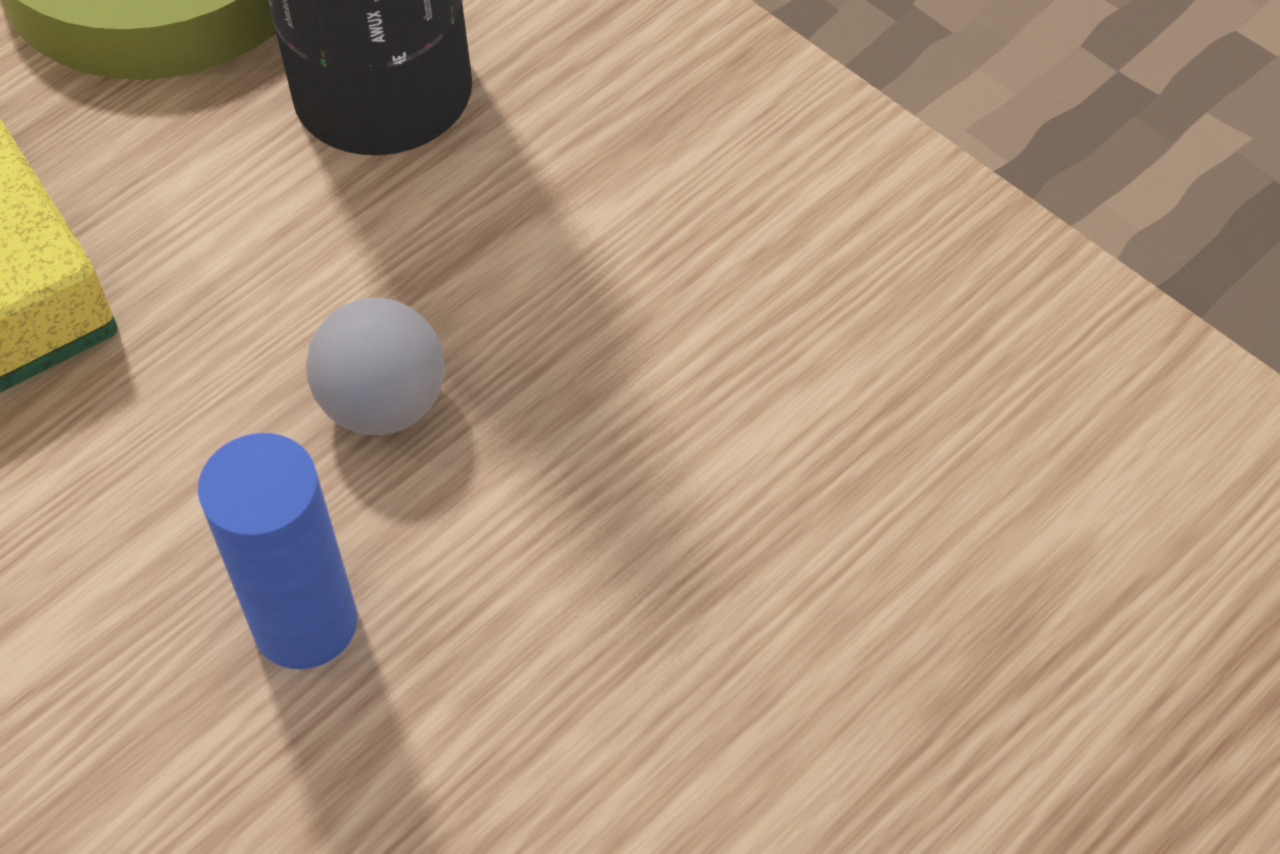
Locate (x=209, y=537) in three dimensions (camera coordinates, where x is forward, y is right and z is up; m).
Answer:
(0.582, -0.124, -0.032)

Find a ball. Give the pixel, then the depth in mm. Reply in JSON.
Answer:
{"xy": [375, 366], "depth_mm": 569}

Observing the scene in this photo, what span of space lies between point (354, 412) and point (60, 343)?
101mm

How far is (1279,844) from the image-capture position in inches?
20.75

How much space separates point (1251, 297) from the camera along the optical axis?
5.479 ft

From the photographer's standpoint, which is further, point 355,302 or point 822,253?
point 822,253

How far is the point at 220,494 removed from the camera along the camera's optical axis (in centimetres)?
50.2

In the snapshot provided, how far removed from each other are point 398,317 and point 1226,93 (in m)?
1.373

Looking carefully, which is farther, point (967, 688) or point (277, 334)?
point (277, 334)

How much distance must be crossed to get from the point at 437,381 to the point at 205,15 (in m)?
0.166

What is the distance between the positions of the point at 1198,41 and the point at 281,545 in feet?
4.903

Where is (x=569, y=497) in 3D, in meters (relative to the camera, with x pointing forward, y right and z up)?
(0.587, -0.020, -0.020)

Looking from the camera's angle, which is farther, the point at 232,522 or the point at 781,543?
the point at 781,543

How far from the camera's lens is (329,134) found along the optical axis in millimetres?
655

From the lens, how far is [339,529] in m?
0.583

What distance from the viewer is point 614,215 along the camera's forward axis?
0.643 m

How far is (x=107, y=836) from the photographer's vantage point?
0.534 meters

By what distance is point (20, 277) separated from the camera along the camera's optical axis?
0.592 meters
